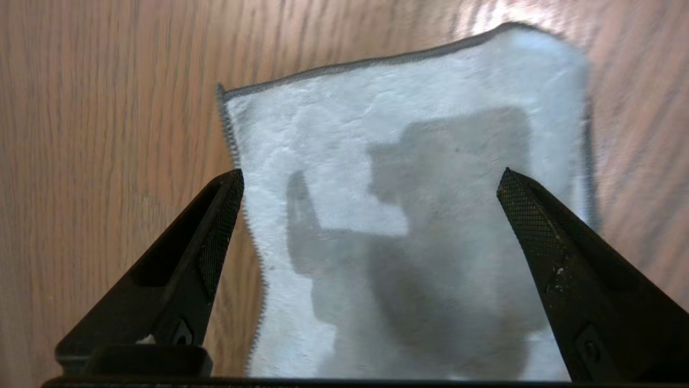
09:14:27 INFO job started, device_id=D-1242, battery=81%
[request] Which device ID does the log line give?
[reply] D-1242
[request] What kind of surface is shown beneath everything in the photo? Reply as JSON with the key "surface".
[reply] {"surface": "brown wood-grain surface"}
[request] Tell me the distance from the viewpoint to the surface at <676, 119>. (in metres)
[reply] The surface at <676, 119> is at a depth of 0.138 m.
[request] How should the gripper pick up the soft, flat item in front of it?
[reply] Pinch a corner or a small fold of it gently between the fingers and lift slowly.
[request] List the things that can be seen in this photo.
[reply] A pale cloth with a dark stitched edge, a wood-grain surface, and two black gripper fingers.
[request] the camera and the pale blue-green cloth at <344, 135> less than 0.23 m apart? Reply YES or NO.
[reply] YES
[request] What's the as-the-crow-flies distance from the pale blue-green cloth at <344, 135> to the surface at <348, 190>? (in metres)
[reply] The direct distance between the pale blue-green cloth at <344, 135> and the surface at <348, 190> works out to 0.028 m.
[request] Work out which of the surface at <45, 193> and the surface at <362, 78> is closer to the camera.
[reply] The surface at <45, 193> and the surface at <362, 78> differ in depth, and the closer of them is the surface at <362, 78>.
